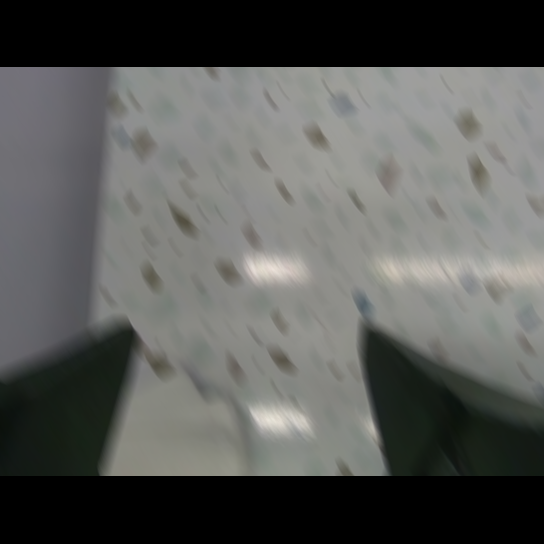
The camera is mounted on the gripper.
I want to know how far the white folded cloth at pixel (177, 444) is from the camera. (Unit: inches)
12.6 inches.
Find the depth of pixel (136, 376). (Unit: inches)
14.2 inches.
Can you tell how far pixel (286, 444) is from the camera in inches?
13.1 inches.
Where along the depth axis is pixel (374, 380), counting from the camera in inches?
5.2 inches.
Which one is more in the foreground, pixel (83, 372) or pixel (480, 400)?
Pixel (480, 400).
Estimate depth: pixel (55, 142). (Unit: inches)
14.4 inches.
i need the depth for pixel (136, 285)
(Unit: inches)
14.6 inches.
